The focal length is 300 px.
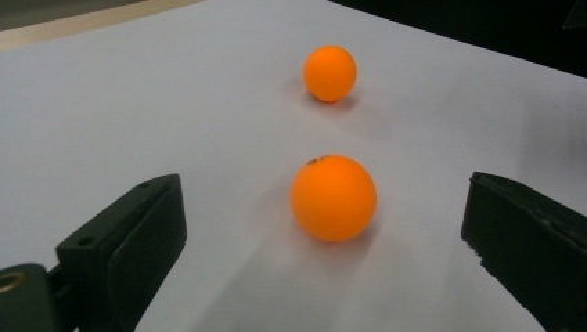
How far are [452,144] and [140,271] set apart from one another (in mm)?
208

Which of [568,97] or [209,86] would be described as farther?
[568,97]

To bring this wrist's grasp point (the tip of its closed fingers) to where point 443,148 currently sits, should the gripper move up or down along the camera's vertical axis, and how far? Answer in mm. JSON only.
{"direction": "up", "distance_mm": 19}

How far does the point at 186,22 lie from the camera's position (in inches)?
12.64

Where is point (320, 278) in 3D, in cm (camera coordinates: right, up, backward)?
(1.2, -5.1, -13.5)

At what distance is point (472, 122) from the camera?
0.231 m

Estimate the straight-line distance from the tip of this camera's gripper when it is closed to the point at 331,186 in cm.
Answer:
1.4

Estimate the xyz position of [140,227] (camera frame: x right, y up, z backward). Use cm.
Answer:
(-3.4, -1.4, -6.7)

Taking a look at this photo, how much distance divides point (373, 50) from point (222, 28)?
6.32 inches

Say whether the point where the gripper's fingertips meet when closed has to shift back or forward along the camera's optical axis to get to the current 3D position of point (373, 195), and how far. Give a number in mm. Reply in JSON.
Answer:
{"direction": "forward", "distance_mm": 20}

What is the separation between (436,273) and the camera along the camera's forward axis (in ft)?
0.465

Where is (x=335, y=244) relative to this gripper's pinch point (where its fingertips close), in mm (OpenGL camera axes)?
(11, -31, -35)

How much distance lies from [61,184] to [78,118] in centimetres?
6.0

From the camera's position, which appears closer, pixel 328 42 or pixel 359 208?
pixel 359 208

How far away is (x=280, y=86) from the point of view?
9.71 inches

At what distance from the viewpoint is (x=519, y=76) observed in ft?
0.955

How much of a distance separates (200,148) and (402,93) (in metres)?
0.172

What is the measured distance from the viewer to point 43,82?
0.734 feet

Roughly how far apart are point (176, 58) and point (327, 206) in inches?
8.44

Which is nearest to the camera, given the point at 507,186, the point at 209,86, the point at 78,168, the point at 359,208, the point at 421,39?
the point at 507,186

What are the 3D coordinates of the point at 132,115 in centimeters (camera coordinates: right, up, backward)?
(-11.1, 3.5, -20.6)

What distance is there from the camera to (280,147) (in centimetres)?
19.5

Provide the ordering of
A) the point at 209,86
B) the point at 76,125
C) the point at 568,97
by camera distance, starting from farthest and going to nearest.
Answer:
the point at 568,97 > the point at 209,86 > the point at 76,125

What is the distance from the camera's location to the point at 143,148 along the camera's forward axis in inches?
7.26

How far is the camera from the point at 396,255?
147 millimetres

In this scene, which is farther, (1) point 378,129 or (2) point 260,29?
(2) point 260,29

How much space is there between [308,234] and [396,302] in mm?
50
